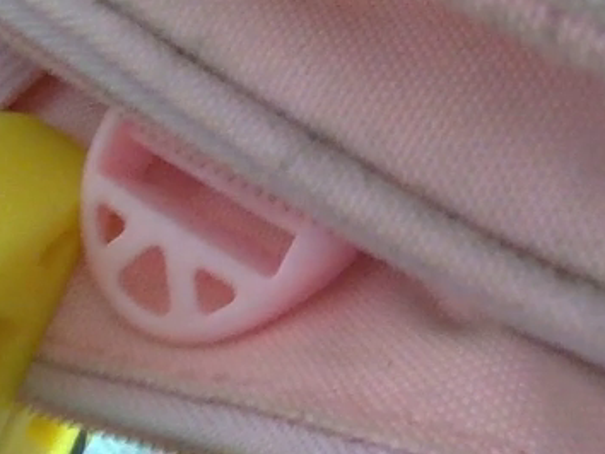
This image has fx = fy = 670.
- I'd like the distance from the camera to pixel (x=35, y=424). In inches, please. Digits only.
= 3.4
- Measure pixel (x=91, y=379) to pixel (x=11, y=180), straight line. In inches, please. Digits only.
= 0.9
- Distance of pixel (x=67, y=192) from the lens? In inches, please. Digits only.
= 3.2
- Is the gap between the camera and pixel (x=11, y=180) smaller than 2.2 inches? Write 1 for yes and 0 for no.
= 0
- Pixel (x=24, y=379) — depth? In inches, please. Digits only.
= 3.2
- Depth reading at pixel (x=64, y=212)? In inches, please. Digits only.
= 3.1
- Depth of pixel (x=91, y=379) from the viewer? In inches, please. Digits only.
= 3.1
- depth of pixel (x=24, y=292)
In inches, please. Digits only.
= 2.9
